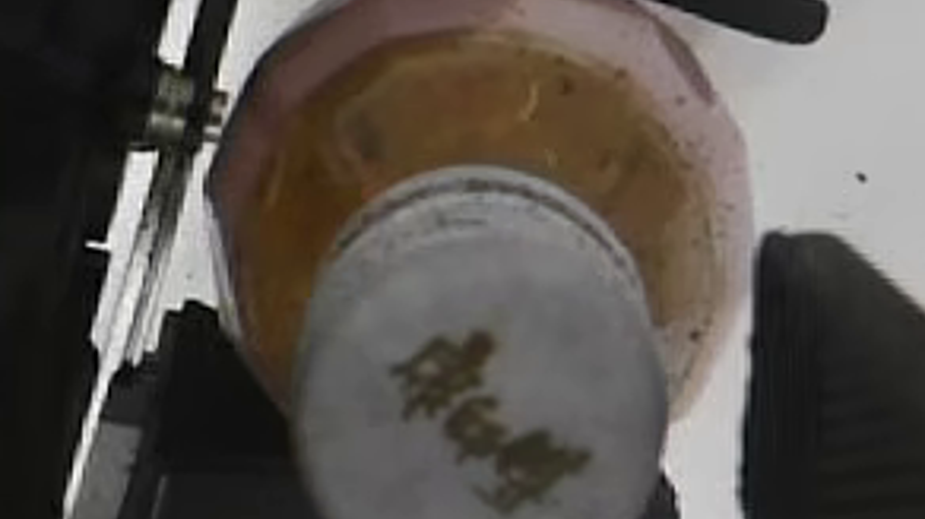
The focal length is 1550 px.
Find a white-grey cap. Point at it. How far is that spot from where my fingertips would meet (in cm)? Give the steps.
Where the fingertips would meet: at (411, 362), depth ~ 12.1 cm
White-grey cap: at (476, 393), depth ~ 12.5 cm
Ahead = object depth - fingertip depth = 12.5 - 12.1 = 0.4 cm
Right of the fingertips ~ 0.5 cm
Down from the fingertips ~ 0.3 cm
Straight-line distance = sqrt(ahead**2 + right**2 + down**2) = sqrt(0.4**2 + 0.5**2 + 0.3**2) = 0.7 cm
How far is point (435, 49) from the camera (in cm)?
16.8
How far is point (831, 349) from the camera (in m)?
0.100
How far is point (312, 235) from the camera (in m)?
0.161
